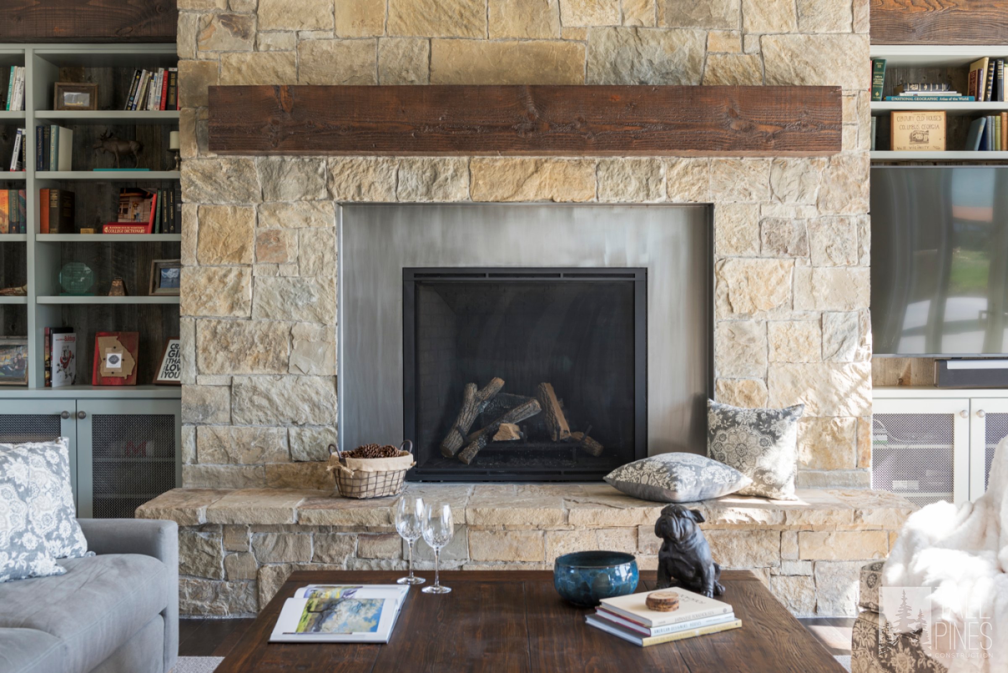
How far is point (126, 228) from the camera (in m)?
3.617
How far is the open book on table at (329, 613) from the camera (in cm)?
173.2
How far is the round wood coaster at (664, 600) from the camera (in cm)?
167.3
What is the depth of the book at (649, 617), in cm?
168.7
